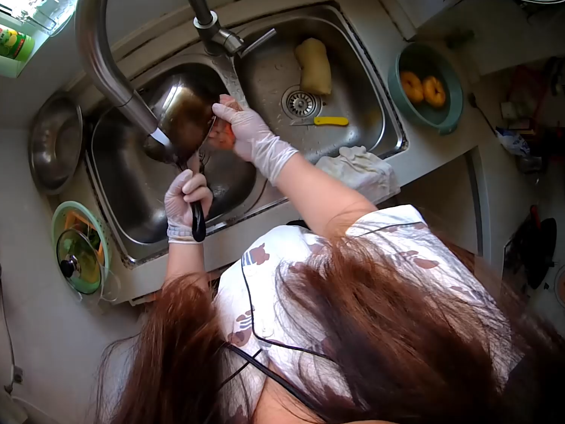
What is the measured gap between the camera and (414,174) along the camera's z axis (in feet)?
1.624

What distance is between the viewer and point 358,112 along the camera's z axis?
1.957 feet

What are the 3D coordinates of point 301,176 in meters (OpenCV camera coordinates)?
(0.028, -0.052, 0.335)

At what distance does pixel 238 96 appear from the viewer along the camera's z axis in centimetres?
45.1

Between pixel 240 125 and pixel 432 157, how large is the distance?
0.468 m

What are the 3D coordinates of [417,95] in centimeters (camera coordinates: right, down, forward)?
(31.4, -26.3, 41.7)

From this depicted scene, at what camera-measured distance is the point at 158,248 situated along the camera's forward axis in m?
0.520

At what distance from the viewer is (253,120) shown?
0.341 metres

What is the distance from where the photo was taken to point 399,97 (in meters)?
0.412

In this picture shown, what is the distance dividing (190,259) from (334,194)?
0.253 m

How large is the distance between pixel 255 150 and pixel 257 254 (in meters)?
0.160

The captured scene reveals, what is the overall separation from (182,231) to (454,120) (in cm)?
62.4

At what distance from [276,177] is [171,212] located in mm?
186

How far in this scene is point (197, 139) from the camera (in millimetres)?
346

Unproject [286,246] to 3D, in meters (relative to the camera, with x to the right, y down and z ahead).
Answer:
(0.005, 0.044, 0.298)

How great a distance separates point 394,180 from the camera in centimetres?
48.3

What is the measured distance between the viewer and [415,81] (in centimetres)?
41.2

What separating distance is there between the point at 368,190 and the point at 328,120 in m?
0.255
